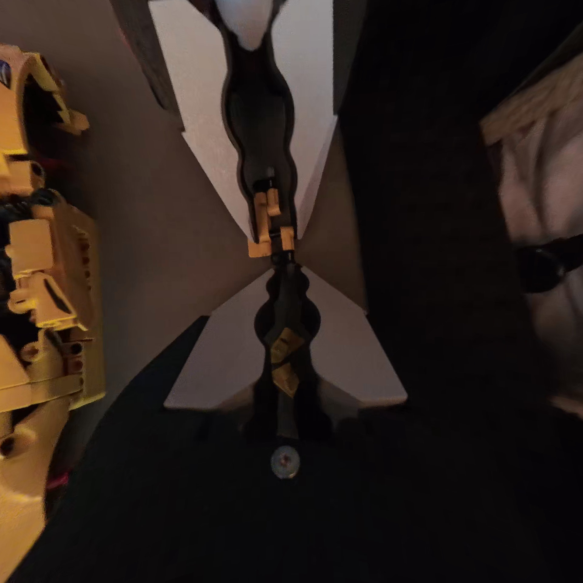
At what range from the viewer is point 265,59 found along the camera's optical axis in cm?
13.5

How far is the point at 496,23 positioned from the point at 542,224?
0.129 m

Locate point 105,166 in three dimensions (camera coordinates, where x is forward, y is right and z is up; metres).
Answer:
(0.154, -0.117, 0.079)

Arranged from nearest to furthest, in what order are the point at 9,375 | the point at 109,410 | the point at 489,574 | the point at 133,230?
the point at 489,574 → the point at 109,410 → the point at 9,375 → the point at 133,230

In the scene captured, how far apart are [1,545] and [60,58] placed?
258mm

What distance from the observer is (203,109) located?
0.107 meters

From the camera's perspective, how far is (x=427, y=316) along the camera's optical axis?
14.3 cm

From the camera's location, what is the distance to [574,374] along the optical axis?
13.4cm

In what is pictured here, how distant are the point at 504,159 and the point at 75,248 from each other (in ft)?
0.954

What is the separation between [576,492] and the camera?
0.133 m

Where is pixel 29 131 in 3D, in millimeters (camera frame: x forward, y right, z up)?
(150, -161, 99)

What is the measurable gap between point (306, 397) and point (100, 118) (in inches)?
8.66

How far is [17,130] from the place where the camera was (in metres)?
0.103

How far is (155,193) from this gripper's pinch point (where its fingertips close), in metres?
0.099

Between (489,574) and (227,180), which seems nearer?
(489,574)

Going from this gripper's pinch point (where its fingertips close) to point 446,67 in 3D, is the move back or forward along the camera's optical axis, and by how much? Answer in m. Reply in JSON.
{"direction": "forward", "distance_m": 0.025}

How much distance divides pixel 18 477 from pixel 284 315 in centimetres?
12.5

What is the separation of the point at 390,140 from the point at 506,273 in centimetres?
11.2

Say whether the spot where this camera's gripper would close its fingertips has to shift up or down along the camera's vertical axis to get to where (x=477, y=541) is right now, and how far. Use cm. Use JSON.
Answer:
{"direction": "down", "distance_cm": 5.5}

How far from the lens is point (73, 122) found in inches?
5.80

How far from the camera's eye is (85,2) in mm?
171

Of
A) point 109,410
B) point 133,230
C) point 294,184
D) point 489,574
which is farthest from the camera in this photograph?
point 133,230

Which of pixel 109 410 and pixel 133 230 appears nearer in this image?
pixel 109 410

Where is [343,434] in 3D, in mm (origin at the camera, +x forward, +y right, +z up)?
(57, 12, -33)

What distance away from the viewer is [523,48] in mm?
148

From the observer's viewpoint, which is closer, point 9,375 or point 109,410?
point 109,410

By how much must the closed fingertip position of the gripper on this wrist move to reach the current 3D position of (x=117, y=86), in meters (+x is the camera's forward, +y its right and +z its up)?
(0.011, -0.117, 0.122)
